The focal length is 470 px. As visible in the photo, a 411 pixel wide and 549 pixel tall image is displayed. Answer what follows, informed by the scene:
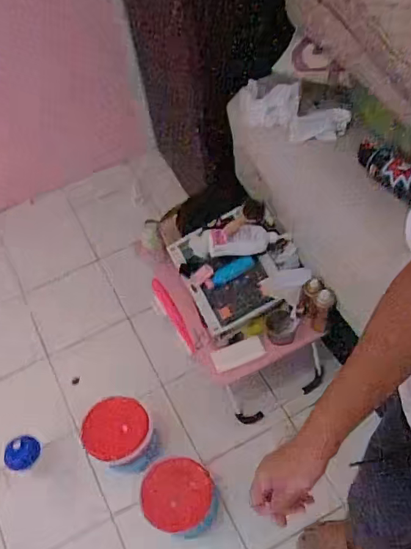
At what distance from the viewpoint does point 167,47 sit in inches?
51.29

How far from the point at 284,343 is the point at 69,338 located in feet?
2.75

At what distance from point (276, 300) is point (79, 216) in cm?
126.8

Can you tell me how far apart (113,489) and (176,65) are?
48.36 inches

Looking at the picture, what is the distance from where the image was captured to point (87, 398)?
171.6 cm

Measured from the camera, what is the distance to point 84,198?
231.9cm

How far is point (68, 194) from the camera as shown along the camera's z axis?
7.534ft

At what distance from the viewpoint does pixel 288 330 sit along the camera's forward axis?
52.66 inches

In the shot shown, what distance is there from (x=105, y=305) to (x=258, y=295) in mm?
679

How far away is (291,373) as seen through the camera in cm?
161.1

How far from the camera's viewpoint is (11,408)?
5.442 feet

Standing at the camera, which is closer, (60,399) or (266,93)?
(266,93)

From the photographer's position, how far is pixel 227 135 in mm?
1633

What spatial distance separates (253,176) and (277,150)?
12.3cm

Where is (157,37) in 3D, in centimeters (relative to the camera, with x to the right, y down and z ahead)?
(-11.0, -55.6, 125.9)

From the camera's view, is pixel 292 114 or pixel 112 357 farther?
pixel 112 357

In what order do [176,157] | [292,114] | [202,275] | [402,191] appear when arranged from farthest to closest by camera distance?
[176,157] → [202,275] → [292,114] → [402,191]

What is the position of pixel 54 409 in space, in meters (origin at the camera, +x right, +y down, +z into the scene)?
(-0.536, 0.486, 1.681)

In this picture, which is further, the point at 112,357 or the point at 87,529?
the point at 112,357

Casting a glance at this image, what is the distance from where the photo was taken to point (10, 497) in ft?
4.43

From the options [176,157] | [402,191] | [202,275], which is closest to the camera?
[402,191]

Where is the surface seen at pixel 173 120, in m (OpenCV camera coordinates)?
(-0.092, -0.455, 1.551)

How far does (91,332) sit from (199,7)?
108.3 cm
